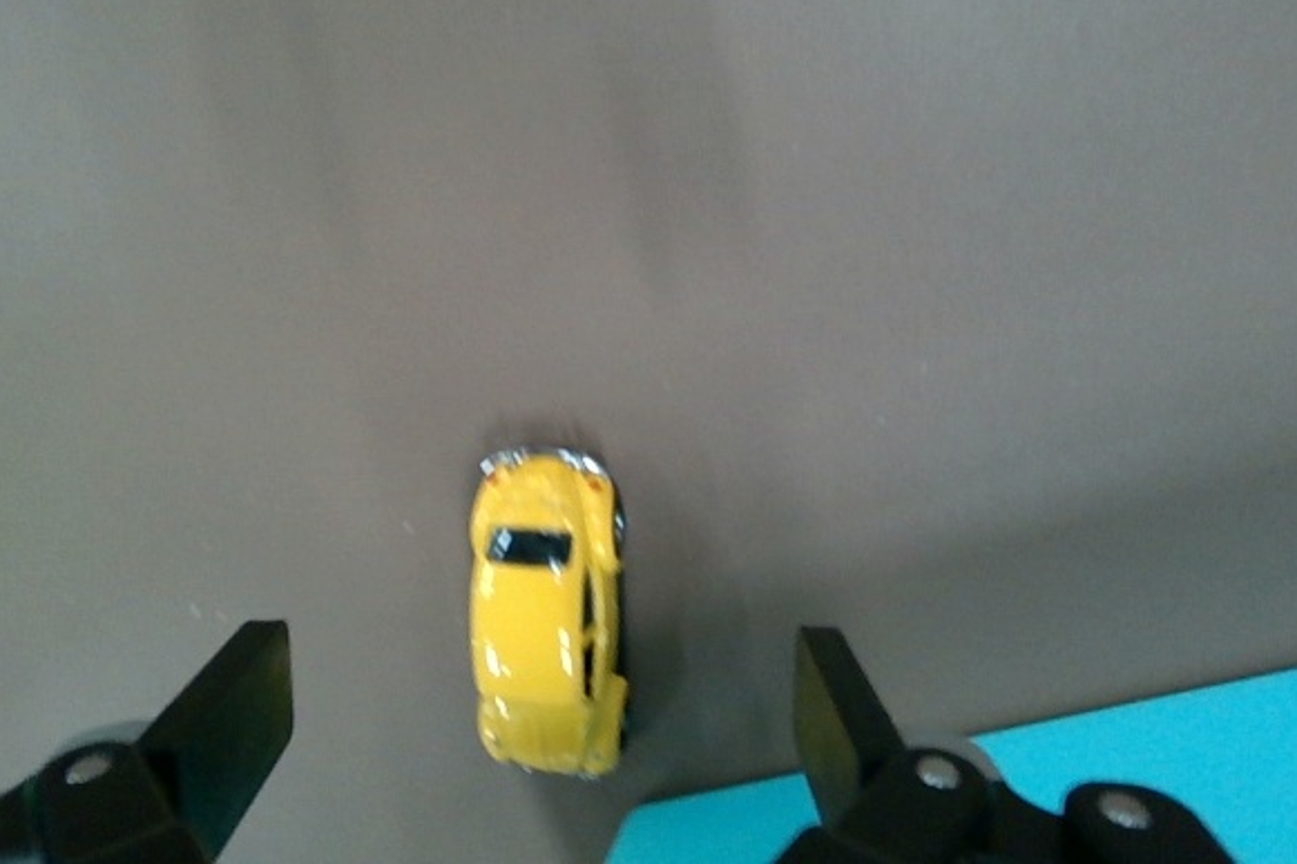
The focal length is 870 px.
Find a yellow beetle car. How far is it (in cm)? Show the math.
Position in the image: (543, 615)
Opposite edges: (540, 452), (553, 774)
Size in pixels = √((553 − 540)² + (774 − 452)²) = 322 px
Physical size ≈ 10.2 cm
Distance = focal length × physical size / size in pixels = 870 × 10.2 / 322 = 27.6 cm
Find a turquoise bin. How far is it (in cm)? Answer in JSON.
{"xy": [1048, 775], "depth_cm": 24.1}
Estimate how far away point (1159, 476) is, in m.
0.242
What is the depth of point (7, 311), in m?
0.320
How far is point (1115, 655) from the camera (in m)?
0.253
